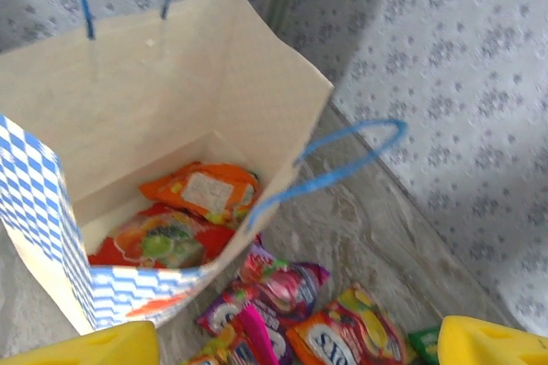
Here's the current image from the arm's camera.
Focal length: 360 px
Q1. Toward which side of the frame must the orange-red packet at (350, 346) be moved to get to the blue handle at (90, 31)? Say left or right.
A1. left

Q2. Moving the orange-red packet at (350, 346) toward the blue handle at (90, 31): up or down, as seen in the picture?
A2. up

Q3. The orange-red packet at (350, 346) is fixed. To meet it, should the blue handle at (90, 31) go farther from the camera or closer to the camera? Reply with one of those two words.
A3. farther

